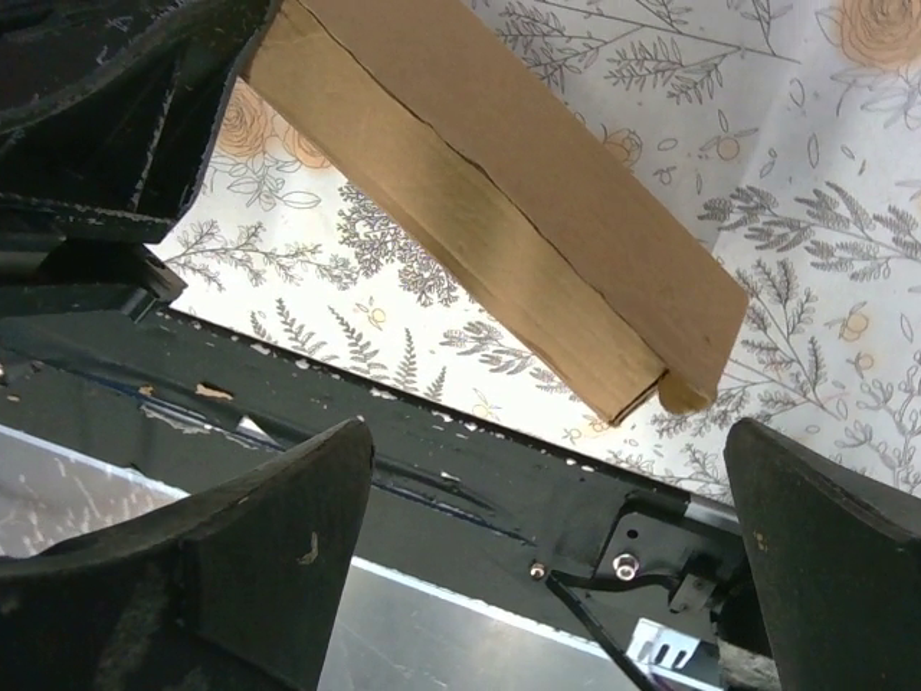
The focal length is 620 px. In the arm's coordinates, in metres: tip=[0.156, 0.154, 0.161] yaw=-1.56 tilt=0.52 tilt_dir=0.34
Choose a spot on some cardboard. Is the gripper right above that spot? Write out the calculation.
Cardboard: at (386, 75)
Where the gripper would land: (612, 268)
Error right in the image ~ -0.058 m
Error up in the image ~ 0.081 m
Image right, in the arm's axes = (cos(yaw), sin(yaw)) = (cos(-1.56), sin(-1.56)) = (0.011, -1.000)
Image up, in the arm's axes = (-sin(yaw), cos(yaw)) = (1.000, 0.011)
Move = error right * image right + error up * image up = -0.058 * (0.011, -1.000) + 0.081 * (1.000, 0.011) = (0.080, 0.059) m
Target = tip + move = (0.156, 0.154) + (0.080, 0.059) = (0.236, 0.213) m
Length of the move = sqrt(0.080**2 + 0.059**2) = 0.099 m
Lined up (within 0.02 m)? 0.099 >= 0.02, so no
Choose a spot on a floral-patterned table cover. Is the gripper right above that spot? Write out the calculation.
Floral-patterned table cover: at (894, 147)
Where the gripper would land: (612, 268)
Error right in the image ~ 0.115 m
Error up in the image ~ 0.055 m
Image right, in the arm's axes = (cos(yaw), sin(yaw)) = (cos(-1.56), sin(-1.56)) = (0.011, -1.000)
Image up, in the arm's axes = (-sin(yaw), cos(yaw)) = (1.000, 0.011)
Move = error right * image right + error up * image up = 0.115 * (0.011, -1.000) + 0.055 * (1.000, 0.011) = (0.056, -0.114) m
Target = tip + move = (0.156, 0.154) + (0.056, -0.114) = (0.212, 0.040) m
Length of the move = sqrt(0.056**2 + (-0.114)**2) = 0.127 m
Lined up (within 0.02 m)? 0.127 >= 0.02, so no
